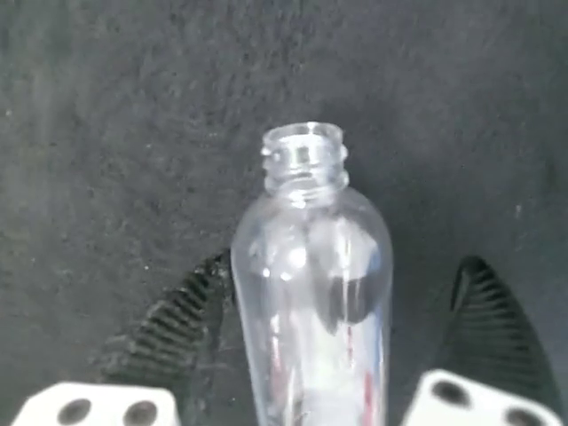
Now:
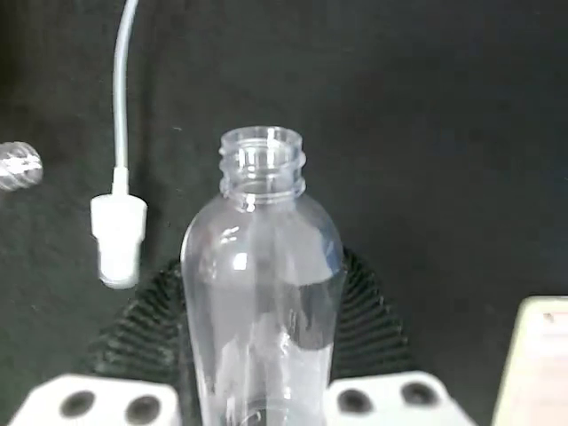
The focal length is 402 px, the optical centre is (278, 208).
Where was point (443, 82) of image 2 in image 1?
[535, 83]
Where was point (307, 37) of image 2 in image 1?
out of view
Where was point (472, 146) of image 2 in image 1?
[528, 204]
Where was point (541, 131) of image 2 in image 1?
out of view
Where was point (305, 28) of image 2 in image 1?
out of view
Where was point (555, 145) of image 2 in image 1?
out of view
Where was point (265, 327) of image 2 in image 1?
moved
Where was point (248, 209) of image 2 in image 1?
moved
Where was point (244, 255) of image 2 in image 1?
moved
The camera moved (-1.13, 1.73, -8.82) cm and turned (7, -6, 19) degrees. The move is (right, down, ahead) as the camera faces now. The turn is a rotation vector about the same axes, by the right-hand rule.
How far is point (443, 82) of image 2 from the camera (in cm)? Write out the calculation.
In image 1: (535, 83)
Lens distortion: small
Corrected for the turn = (535, 83) rotated by (-7, 6, -19) degrees = (535, 43)
Disparity in x = 535 - 443 = 92 px
Pixels from centre = 535 - 278 = 257 px
Depth = (focal length × move right - pixels from centre × move ahead) / disparity = (402 × (-1.13) - 257 × (-8.82)) / 92 = (-454.26 - (-2266.74)) / 92 = 1812.48 / 92 = 19.7 cm
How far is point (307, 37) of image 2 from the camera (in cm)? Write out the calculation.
In image 1: out of view, so can't triangulate
Estimated depth ≈ 18.7 cm
